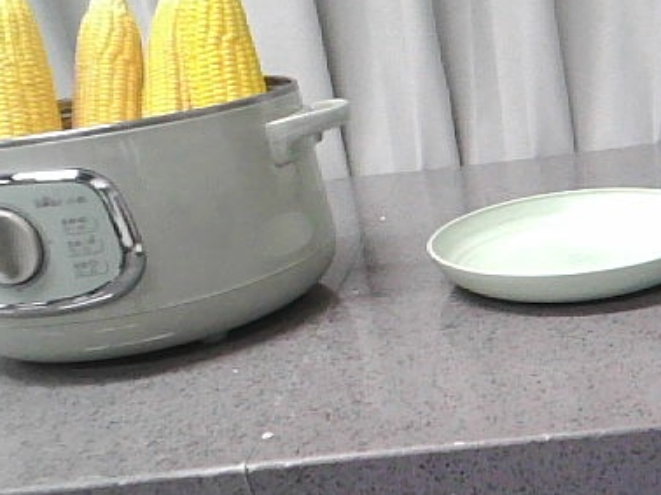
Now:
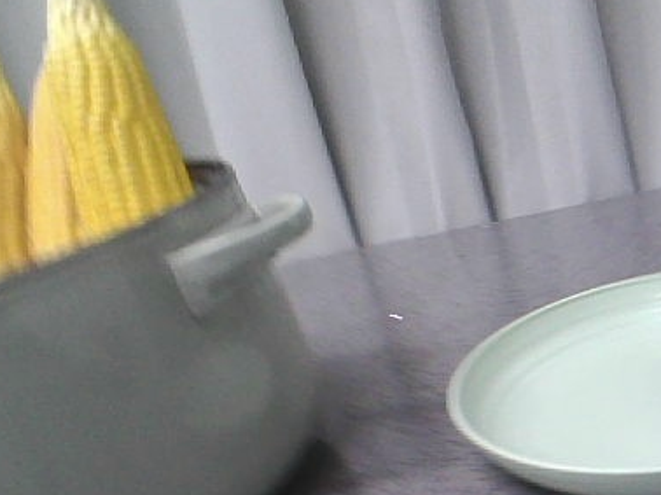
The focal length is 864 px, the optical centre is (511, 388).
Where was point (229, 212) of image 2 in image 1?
[294, 108]
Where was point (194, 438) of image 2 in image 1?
[264, 238]
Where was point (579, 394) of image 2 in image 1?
[511, 257]
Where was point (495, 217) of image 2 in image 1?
[462, 163]
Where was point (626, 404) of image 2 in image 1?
[541, 262]
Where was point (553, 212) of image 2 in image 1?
[509, 163]
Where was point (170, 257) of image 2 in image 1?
[263, 122]
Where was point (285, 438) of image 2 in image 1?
[314, 258]
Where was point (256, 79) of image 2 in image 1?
[282, 31]
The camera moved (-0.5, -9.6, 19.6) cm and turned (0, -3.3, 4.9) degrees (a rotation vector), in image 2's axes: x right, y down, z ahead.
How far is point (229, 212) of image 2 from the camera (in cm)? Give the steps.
In image 1: (294, 108)
Lens distortion: small
With the camera's turn undone = (294, 108) rotated by (0, 3.3, -4.9) degrees = (323, 129)
Disparity in x = 323 − 229 = 94 px
Pixels from centre = 323 − 511 = -188 px
Depth = (focal length × move right − pixels from centre × move ahead) ÷ disparity = (864 × (-0.5) − (-188) × 19.6) ÷ 94 = (-432 − (-3684.8)) ÷ 94 = 3252.8 ÷ 94 = 34.6 cm
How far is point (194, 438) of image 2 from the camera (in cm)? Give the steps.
In image 1: (264, 238)
Lens distortion: small
With the camera's turn undone = (264, 238) rotated by (0, 3.3, -4.9) degrees = (305, 259)
Disparity in y = 259 − 438 = -179 px
Pixels from centre = 259 − 388 = -129 px
Depth = (focal length × move down − pixels from centre × move ahead) ÷ disparity = (864 × (-9.6) − (-129) × 19.6) ÷ (-179) = (-8294.4 − (-2528.4)) ÷ (-179) = -5766 ÷ (-179) = 32.2 cm
